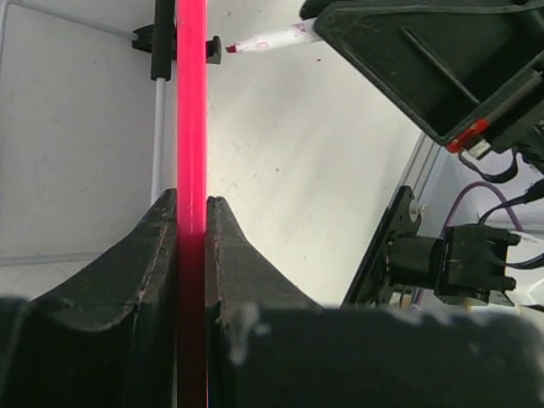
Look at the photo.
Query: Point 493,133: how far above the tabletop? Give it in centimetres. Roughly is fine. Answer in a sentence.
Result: It's 23 cm up.
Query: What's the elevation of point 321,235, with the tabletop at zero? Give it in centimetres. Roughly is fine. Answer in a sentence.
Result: It's 0 cm up.
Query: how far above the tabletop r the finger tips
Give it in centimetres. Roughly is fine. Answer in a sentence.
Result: The drop is 19 cm.
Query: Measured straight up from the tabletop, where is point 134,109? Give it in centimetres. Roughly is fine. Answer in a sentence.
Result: Its height is 0 cm.
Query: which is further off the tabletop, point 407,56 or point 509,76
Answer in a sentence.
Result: Point 509,76 is higher.
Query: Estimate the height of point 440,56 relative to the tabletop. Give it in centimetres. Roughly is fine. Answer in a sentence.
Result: Its height is 21 cm.
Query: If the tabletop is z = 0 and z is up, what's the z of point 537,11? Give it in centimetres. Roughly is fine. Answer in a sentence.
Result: Its height is 25 cm.
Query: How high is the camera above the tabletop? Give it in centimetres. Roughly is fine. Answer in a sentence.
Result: The camera is at 29 cm.
